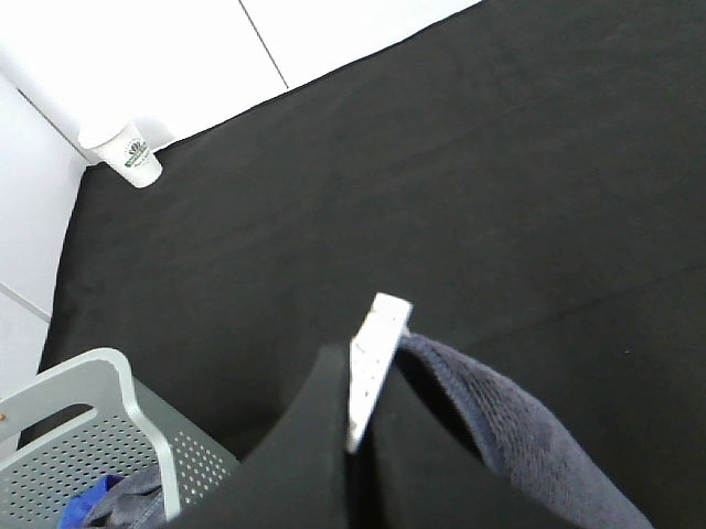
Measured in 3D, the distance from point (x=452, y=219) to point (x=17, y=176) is 0.640 metres.
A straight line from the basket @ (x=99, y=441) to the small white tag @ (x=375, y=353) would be 0.483 metres long.
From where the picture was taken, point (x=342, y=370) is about 0.102 metres away.
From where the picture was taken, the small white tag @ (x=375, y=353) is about 0.101 metres away.
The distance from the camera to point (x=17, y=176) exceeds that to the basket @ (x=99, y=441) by 0.316 metres.
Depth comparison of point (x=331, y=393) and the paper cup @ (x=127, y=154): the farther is the paper cup @ (x=127, y=154).
